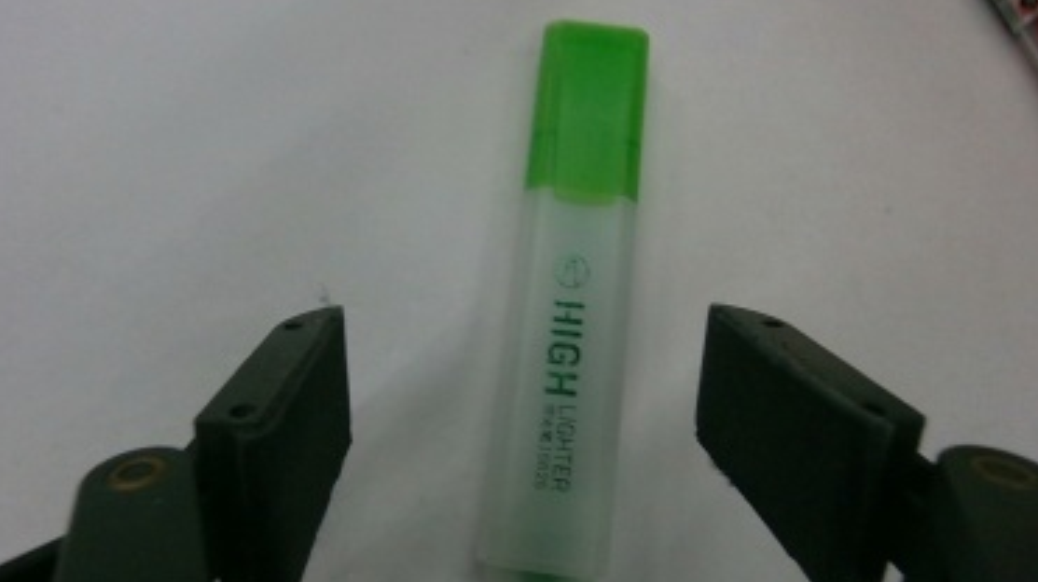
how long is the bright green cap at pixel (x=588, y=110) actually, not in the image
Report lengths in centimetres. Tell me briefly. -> About 4.0 centimeters.
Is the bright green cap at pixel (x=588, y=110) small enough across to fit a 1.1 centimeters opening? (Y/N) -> N
